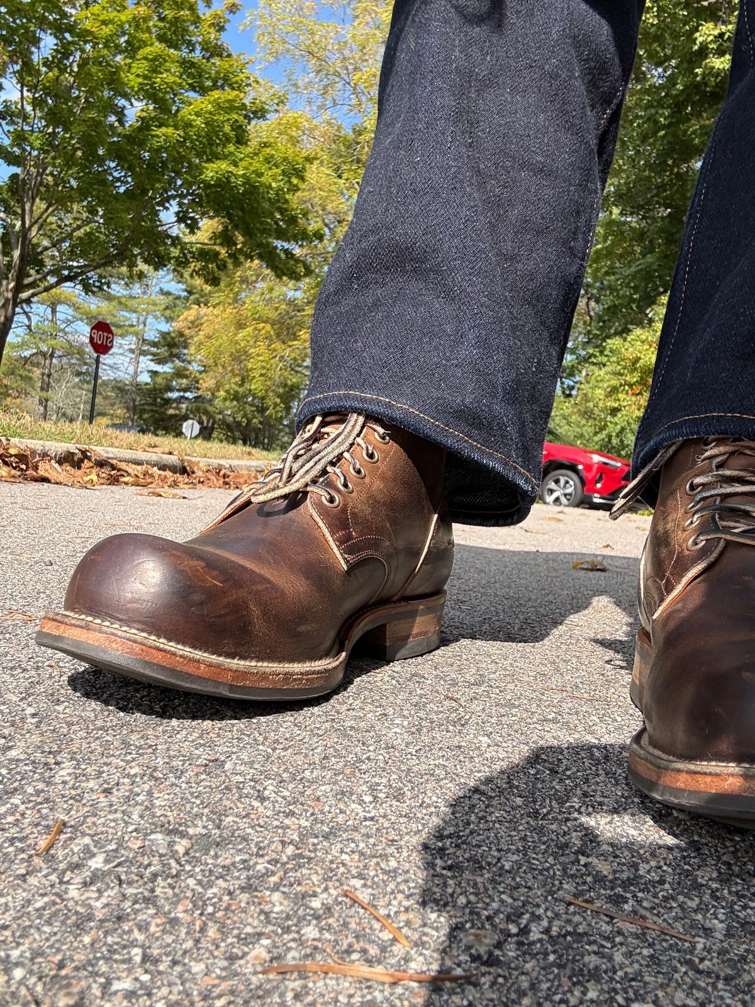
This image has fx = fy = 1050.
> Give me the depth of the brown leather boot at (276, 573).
About 25.4 inches.
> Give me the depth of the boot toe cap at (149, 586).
About 23.2 inches.
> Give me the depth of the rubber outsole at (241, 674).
About 24.1 inches.
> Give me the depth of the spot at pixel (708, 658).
About 21.5 inches.
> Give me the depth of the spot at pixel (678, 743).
About 20.8 inches.
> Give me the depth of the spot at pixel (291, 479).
About 27.8 inches.
